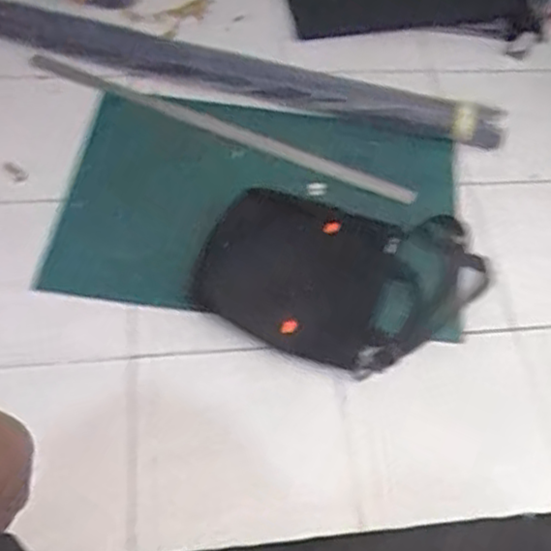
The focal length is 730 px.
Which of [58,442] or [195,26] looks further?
[195,26]

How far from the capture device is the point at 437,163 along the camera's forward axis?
68.77 inches

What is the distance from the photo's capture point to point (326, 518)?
1.300m

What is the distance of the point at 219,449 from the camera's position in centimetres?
138.4

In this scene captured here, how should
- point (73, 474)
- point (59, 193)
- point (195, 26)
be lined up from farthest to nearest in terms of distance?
point (195, 26) → point (59, 193) → point (73, 474)

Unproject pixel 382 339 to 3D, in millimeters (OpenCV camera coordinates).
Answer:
(224, 133, 1518)

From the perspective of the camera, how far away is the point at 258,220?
1.664 m

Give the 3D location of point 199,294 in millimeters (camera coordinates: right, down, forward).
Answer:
(-160, 41, 1571)

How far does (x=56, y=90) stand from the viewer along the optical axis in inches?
70.31

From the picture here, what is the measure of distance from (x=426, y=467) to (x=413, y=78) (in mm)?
1025

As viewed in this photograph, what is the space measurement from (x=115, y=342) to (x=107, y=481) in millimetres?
284

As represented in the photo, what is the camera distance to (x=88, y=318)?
1519 mm

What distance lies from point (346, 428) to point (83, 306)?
23.20 inches

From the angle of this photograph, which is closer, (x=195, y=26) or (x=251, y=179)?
(x=251, y=179)

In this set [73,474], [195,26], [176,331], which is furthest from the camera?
[195,26]

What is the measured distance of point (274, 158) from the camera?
1.748 m

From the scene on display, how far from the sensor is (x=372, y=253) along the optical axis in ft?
5.218

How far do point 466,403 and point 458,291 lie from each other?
0.252m

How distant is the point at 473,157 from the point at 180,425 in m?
0.973

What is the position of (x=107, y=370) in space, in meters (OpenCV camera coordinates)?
(-0.332, 0.187, 1.470)

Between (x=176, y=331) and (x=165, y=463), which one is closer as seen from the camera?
(x=165, y=463)

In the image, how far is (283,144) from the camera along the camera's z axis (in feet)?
5.769

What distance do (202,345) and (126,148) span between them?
0.537m
